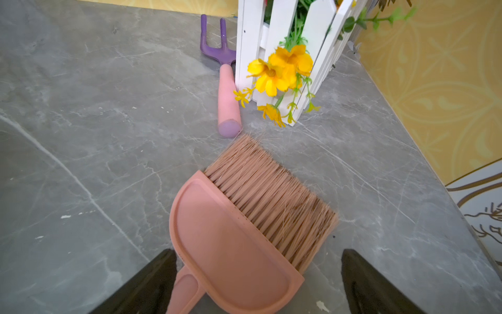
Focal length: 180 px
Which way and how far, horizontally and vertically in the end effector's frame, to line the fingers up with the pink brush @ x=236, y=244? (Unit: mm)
14 to the left and 35 down
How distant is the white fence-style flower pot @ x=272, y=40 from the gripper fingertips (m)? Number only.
0.170
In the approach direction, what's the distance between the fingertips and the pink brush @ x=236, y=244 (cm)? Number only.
3.6
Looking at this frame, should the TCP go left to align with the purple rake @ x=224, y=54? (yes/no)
Yes.
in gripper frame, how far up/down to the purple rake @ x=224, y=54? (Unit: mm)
99 up
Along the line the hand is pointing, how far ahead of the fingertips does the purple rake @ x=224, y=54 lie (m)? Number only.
0.240
